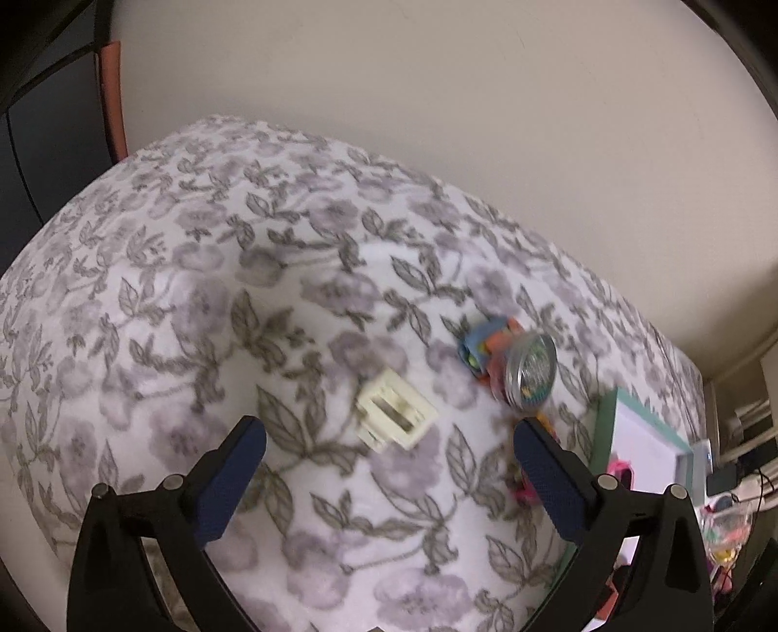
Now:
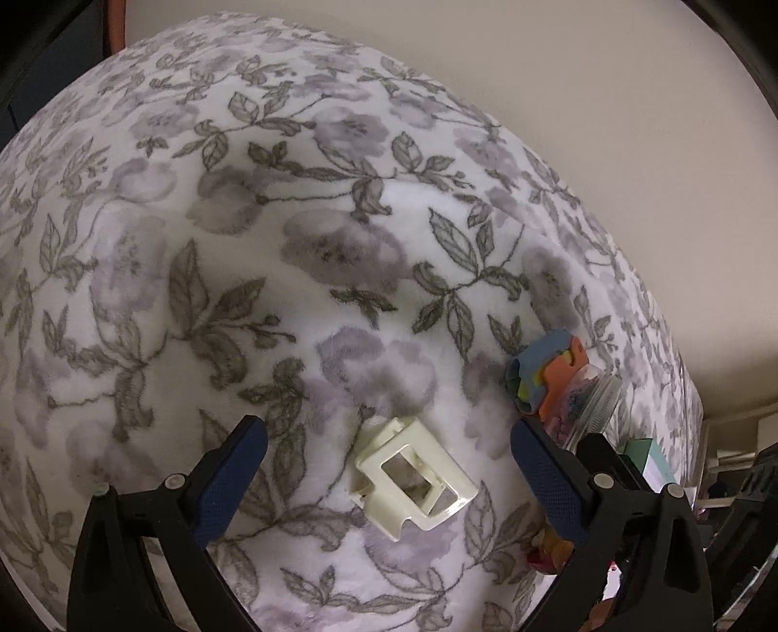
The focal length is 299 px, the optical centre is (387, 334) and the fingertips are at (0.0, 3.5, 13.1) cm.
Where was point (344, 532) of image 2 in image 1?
[354, 460]
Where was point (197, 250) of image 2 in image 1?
[249, 297]
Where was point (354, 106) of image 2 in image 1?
[332, 195]
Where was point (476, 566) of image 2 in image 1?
[467, 498]
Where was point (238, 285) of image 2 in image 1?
[277, 314]
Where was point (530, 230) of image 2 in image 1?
[470, 256]
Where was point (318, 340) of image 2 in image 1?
[328, 340]
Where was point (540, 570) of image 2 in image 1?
[532, 504]
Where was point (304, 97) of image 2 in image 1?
[297, 193]
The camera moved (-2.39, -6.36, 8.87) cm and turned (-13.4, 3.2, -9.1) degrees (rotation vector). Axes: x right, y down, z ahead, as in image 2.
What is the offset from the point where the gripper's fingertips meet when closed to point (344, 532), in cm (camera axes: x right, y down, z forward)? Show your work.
Match in image 1: (354, 460)
Lens distortion: too large to triangulate
Depth by eye: about 12.7 cm
Right of the camera: about -2.2 cm
Down from the camera: about 10.1 cm
From the fingertips = (right, down, depth) - fingertips = (-2.2, 10.1, 12.7) - (0.0, 3.5, 13.1) = (-2.2, 6.6, -0.4) cm
Is that point where the fingertips would close? no
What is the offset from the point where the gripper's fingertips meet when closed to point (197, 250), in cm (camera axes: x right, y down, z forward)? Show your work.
Match in image 1: (249, 297)
Lens distortion: too large to triangulate
Depth by eye: about 12.8 cm
Right of the camera: about -9.9 cm
Down from the camera: about -4.4 cm
From the fingertips = (right, down, depth) - fingertips = (-9.9, -4.4, 12.8) - (0.0, 3.5, 13.1) = (-9.9, -7.9, -0.3) cm
Is that point where the fingertips would close? no
